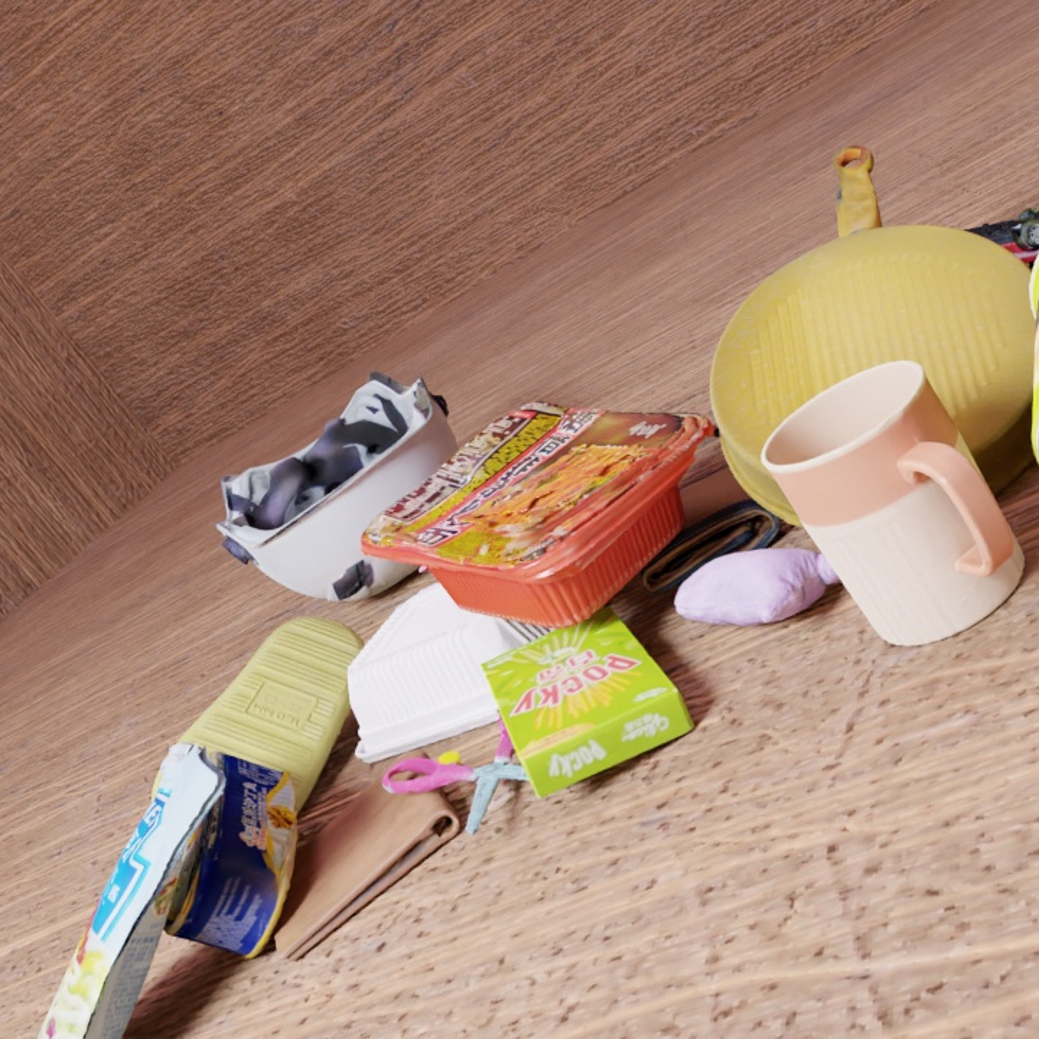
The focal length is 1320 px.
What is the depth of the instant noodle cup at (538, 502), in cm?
78.7
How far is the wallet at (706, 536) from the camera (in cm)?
83.9
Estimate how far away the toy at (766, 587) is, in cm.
70.8
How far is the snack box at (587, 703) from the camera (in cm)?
71.4
